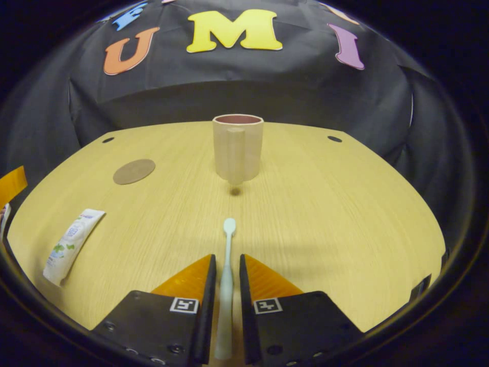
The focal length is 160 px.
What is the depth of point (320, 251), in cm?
14.4
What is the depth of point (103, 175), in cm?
27.6
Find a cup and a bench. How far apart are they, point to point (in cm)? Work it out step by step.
Cup: at (237, 148), depth: about 18.0 cm
Bench: at (333, 214), depth: about 18.5 cm
Difference in the image plane: about 16.0 cm
Depth difference = 18.5 - 18.0 = 0.5 cm
Distance = sqrt(difference in the image plane^2 + depth difference^2) = sqrt(16.0^2 + 0.5^2) = 16.0 cm
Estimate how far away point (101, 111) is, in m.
0.539
